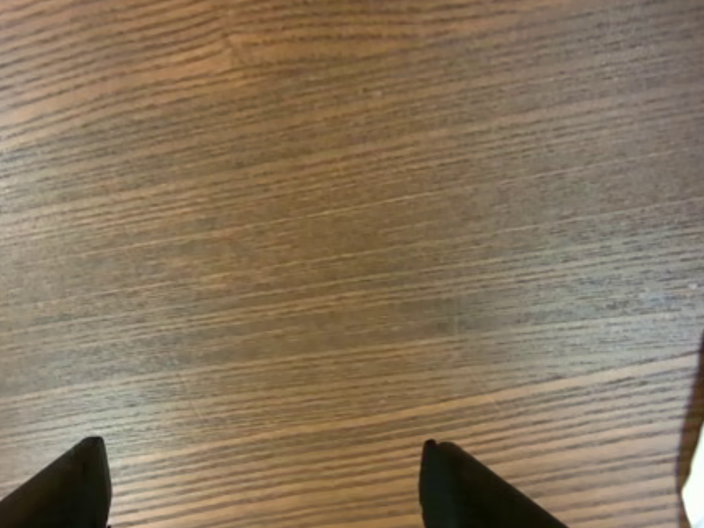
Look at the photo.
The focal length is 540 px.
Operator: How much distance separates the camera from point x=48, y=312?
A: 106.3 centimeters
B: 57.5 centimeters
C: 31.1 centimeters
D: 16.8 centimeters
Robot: D
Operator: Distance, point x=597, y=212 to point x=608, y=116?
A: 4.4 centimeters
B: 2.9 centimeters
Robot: B
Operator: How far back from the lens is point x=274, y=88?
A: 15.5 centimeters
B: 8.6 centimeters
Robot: A
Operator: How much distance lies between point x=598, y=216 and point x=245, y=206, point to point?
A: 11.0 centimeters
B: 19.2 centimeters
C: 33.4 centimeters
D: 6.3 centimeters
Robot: A
